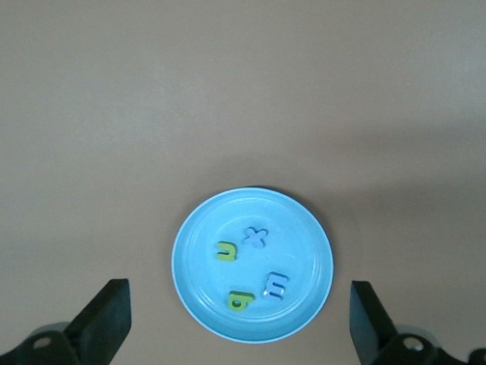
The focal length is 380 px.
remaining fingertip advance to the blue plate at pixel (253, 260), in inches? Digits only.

12.1

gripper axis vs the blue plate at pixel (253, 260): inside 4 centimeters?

nope

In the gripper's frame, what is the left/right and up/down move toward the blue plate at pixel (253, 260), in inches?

0.1 to the left; 3.7 down

